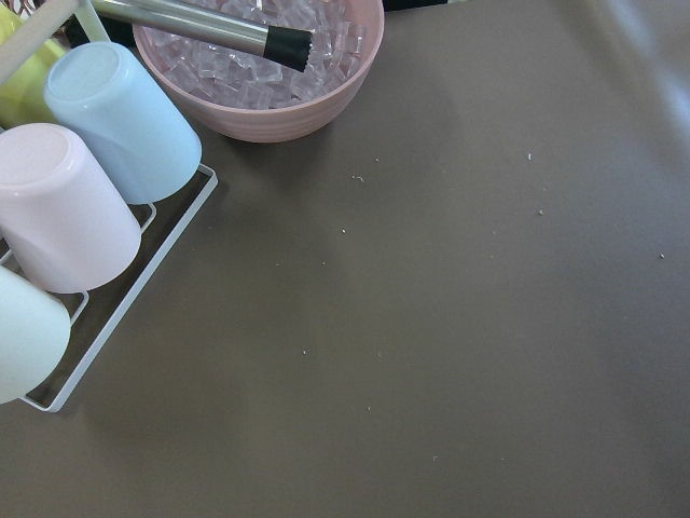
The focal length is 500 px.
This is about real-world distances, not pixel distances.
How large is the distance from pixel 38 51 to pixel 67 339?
0.177 m

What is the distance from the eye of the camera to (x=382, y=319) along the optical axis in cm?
40.6

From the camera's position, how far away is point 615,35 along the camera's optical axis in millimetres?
540

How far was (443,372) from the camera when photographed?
39.4cm

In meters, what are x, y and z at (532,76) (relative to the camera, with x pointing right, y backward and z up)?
(0.190, -0.511, 0.189)

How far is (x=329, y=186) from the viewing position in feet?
1.472

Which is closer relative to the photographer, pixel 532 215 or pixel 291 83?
pixel 291 83

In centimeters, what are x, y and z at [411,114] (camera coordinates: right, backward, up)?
(6.3, -48.3, 14.1)

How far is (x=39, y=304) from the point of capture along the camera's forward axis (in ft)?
0.933

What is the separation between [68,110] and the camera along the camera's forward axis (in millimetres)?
280

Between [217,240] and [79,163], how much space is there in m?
0.160

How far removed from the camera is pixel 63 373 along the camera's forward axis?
0.374 m

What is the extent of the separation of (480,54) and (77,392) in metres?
0.481

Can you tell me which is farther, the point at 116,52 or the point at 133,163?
the point at 133,163

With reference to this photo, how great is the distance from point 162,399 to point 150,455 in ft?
0.128

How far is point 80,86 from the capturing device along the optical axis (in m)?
0.282

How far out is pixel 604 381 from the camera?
40.0cm

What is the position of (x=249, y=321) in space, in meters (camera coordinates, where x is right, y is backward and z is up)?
(-0.076, -0.399, -0.047)

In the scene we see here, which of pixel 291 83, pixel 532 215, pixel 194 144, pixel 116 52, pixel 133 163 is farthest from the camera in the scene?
pixel 532 215

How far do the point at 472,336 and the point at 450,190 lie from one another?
0.441 feet

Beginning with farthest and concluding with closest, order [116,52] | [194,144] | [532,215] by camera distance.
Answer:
[532,215] > [194,144] > [116,52]

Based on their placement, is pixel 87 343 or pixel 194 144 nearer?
pixel 194 144

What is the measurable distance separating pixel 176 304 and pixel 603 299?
1.163ft
